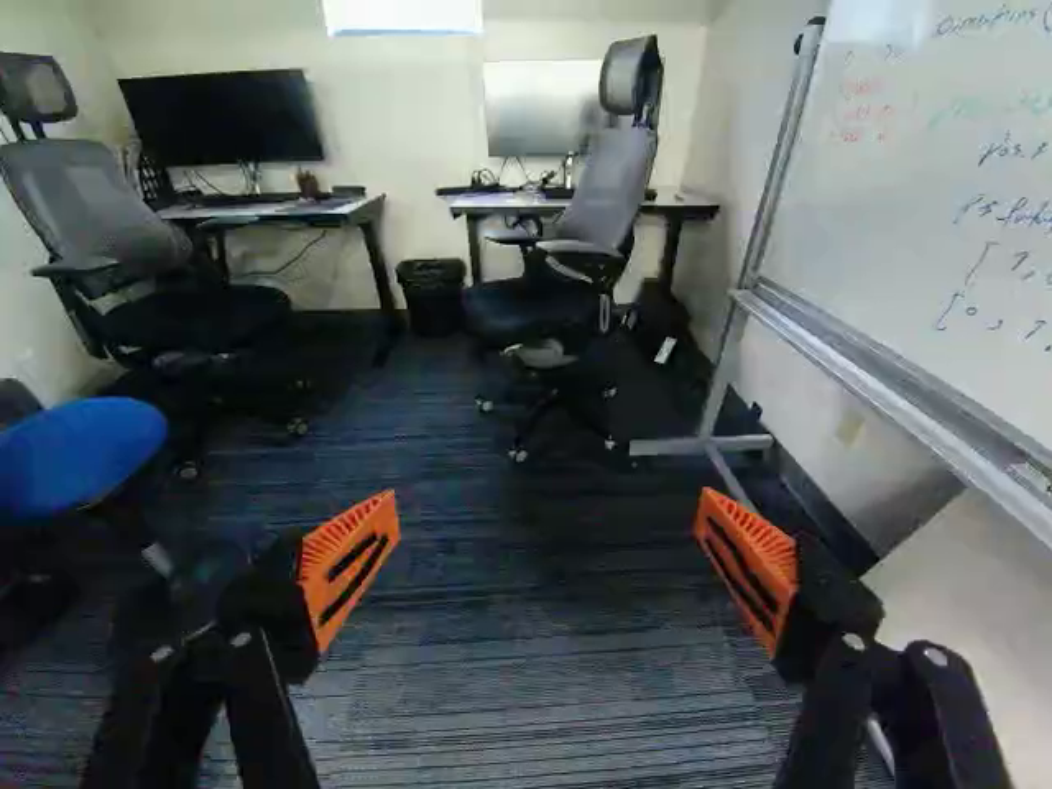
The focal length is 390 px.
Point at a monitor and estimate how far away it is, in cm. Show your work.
Pixel: (239, 115)
Edges: (133, 122), (312, 114)
Size in pixels = sqrt((312 - 133)^2 + (122 - 114)^2) = 179 px
Actual size ≈ 81.7 cm
Depth = focal length * actual size / size in pixels = 390 * 81.7 / 179 = 178.0 cm
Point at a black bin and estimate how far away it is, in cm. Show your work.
Pixel: (433, 283)
Edges: (431, 258), (431, 336)
Size in pixels = 336 - 258 = 78 px
Actual size ≈ 44.0 cm
Depth = focal length * actual size / size in pixels = 390 * 44.0 / 78 = 220.0 cm
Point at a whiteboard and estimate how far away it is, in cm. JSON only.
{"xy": [911, 230], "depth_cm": 63.1}
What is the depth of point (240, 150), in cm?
184.3
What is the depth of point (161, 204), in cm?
193.9
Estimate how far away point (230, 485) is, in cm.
138.2
